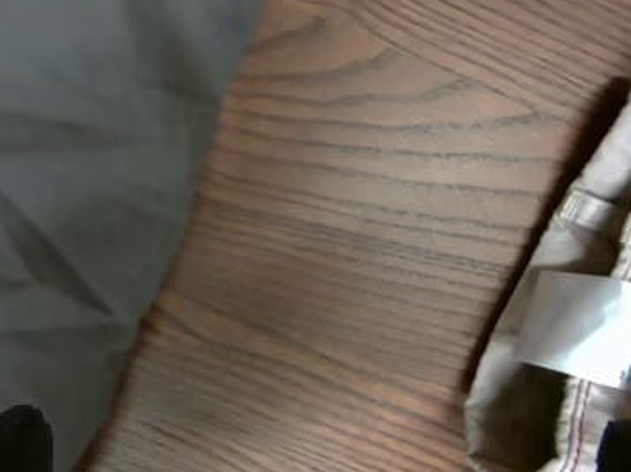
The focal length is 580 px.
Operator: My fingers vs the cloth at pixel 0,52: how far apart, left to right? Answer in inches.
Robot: Left by 4.0 inches.
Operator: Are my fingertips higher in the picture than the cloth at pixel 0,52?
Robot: No.
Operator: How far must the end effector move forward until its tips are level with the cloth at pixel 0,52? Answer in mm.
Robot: 115 millimeters.
